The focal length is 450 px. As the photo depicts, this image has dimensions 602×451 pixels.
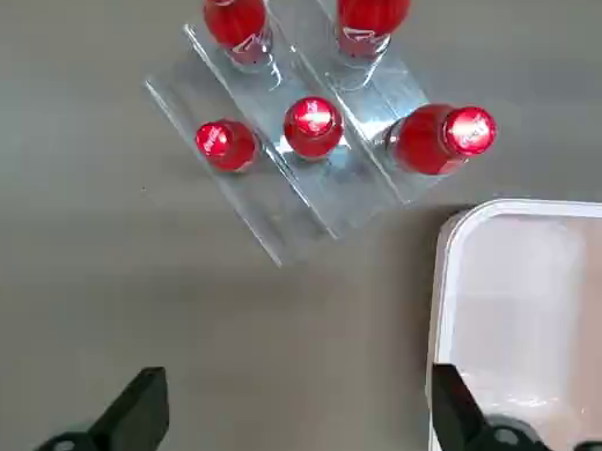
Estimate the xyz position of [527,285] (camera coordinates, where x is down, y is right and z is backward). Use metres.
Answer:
(0.079, 0.299, -0.575)

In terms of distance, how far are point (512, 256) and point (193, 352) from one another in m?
0.439

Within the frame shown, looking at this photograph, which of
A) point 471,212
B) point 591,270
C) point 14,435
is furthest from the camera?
point 14,435

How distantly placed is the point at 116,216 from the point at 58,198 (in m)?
0.077

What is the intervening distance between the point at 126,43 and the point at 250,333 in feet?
1.320

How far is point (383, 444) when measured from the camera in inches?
24.20

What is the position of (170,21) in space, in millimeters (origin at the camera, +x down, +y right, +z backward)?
(-254, -161, -556)

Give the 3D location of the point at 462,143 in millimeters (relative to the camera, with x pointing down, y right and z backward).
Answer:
(-48, 95, -256)

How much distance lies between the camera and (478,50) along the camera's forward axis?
1.776 feet

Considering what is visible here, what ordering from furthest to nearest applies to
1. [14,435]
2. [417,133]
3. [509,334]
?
[14,435] > [509,334] > [417,133]

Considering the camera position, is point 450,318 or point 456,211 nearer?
point 450,318

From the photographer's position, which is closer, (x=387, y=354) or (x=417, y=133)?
(x=417, y=133)

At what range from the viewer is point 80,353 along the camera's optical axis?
614 millimetres

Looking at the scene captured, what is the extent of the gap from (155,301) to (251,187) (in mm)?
196

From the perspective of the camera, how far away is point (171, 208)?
58.7cm

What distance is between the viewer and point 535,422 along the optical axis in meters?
0.586

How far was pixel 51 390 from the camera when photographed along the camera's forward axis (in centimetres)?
62.1

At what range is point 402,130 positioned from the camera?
13.60 inches

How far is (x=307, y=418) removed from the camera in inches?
24.21

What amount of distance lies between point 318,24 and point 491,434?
536 mm

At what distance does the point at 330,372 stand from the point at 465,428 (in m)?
0.524

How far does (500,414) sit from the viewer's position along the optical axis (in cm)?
59.3
